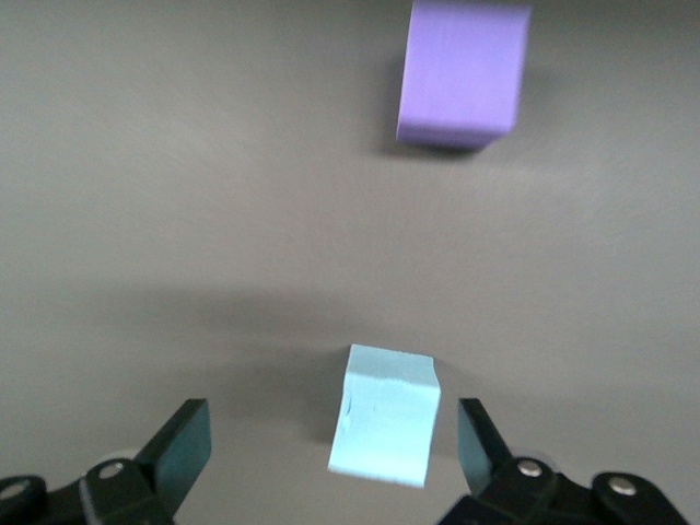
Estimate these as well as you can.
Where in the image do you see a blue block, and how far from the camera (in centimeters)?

(385,426), 23.8 cm

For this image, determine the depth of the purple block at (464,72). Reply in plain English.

The z-distance from the camera to the purple block at (464,72) is 23.6 cm.

